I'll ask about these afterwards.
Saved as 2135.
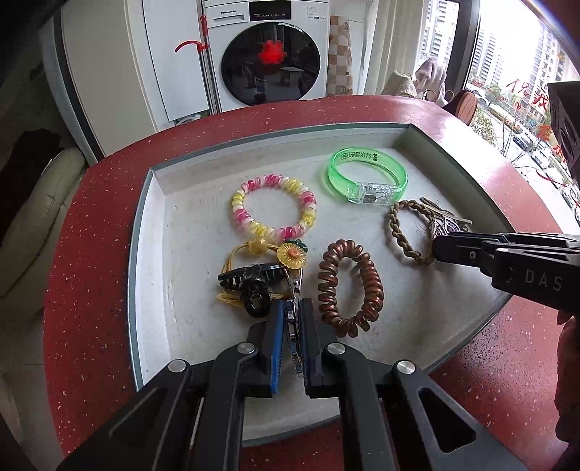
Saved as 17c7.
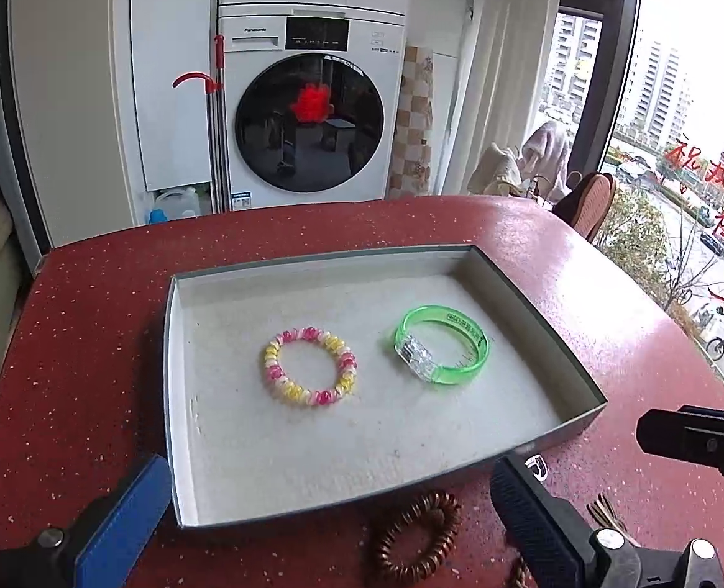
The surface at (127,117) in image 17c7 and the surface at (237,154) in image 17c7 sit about 37.5 centimeters from each other.
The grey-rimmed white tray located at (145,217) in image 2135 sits 14.2 centimeters from the camera.
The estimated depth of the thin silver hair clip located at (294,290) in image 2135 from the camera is 12.9 centimeters.
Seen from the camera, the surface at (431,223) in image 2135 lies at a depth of 15.8 centimeters.
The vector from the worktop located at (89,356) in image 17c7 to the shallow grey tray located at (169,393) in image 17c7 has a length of 11.5 centimeters.
